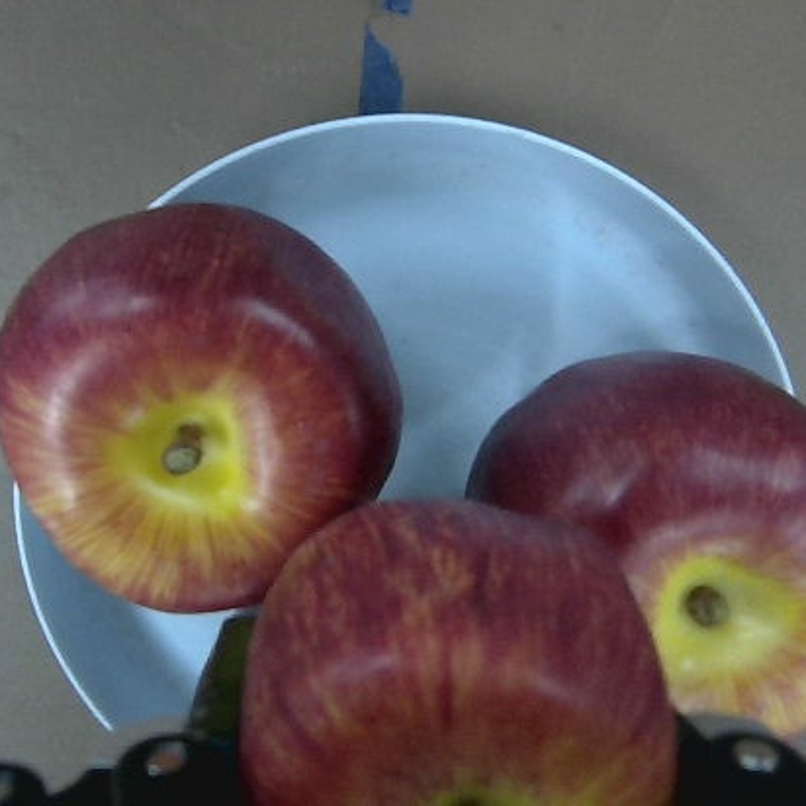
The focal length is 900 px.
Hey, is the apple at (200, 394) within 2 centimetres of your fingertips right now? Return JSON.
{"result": false}
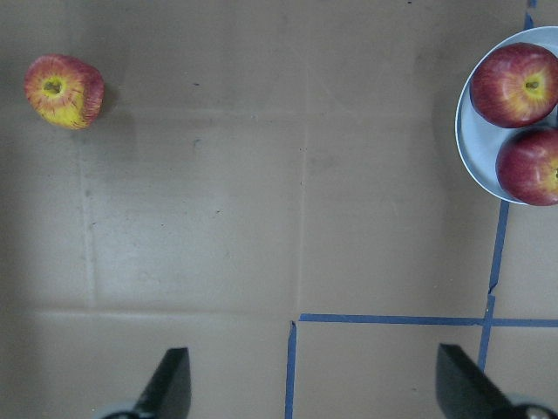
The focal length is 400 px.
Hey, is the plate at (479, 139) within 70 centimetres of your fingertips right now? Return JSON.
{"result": true}
